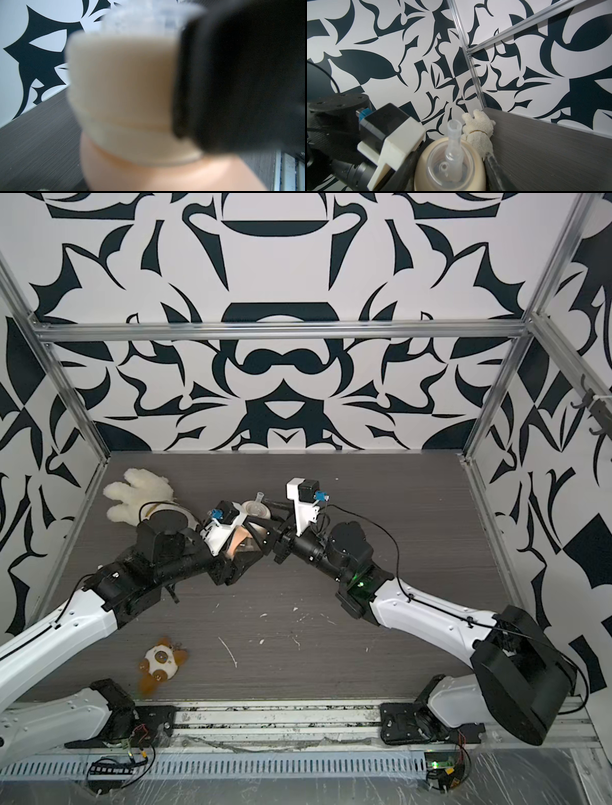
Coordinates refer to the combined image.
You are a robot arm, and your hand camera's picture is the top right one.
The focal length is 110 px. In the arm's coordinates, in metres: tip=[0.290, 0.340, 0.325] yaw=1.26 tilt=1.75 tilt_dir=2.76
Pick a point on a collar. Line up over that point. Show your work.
Collar: pixel (422, 165)
Going straight down, the gripper lands at: (454, 157)
Gap right in the picture: about -0.021 m
Gap up in the picture: about -0.012 m
Picture right, in the arm's axes = (cos(yaw), sin(yaw)) = (cos(1.26), sin(1.26)) = (0.306, 0.952)
Picture up, in the arm's axes = (-sin(yaw), cos(yaw)) = (-0.952, 0.306)
Move = gap right * picture right + gap up * picture up = -0.021 * (0.306, 0.952) + (-0.012) * (-0.952, 0.306) = (0.005, -0.024) m
New position = tip + move = (0.290, 0.340) + (0.005, -0.024) = (0.295, 0.316) m
Distance to move = sqrt(0.005^2 + (-0.024)^2) = 0.025 m
Lined up before moving (within 0.02 m)? 0.025 >= 0.02, so no
